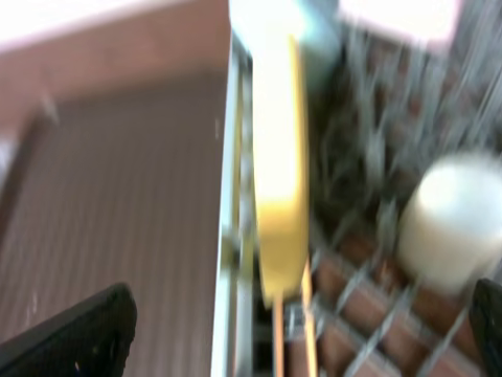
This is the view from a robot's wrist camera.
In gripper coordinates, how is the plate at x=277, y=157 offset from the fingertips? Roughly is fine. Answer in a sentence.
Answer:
It's 1 cm to the left, 2 cm up and 6 cm forward.
